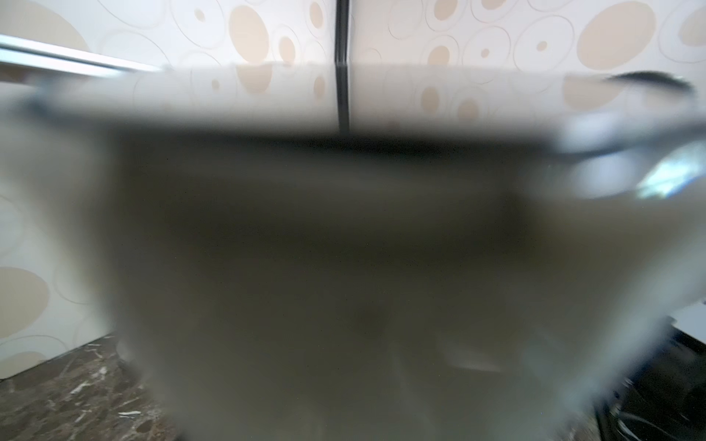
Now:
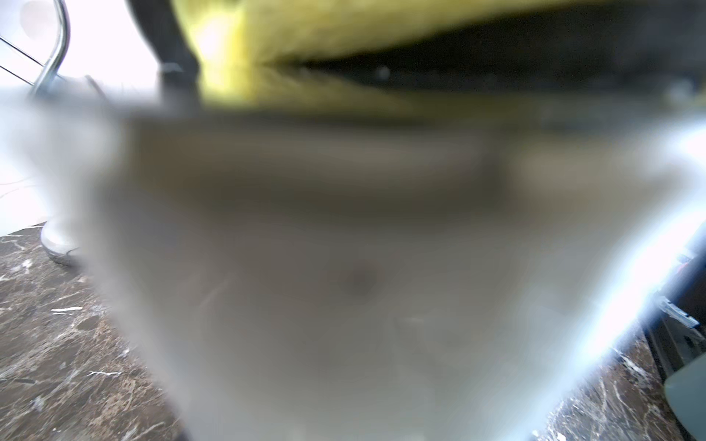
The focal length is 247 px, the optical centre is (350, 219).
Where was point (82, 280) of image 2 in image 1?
[141, 387]
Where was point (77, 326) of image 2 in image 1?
[136, 429]
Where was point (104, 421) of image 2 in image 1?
out of view
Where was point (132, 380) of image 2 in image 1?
out of view
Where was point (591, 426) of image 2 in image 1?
out of view
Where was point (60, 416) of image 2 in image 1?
out of view
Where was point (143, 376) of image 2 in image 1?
out of view
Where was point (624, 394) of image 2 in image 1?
out of view
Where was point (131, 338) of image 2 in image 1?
out of view
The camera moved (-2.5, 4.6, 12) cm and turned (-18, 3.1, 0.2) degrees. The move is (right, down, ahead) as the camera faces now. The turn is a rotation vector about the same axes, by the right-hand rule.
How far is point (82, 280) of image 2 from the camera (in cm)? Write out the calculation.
Match in image 1: (141, 387)
Lens distortion: small, but non-square pixels can throw off triangulation
Estimated depth ≈ 27.4 cm
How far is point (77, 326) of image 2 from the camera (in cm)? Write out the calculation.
Match in image 1: (136, 429)
Lens distortion: small, but non-square pixels can throw off triangulation
Estimated depth ≈ 23.4 cm
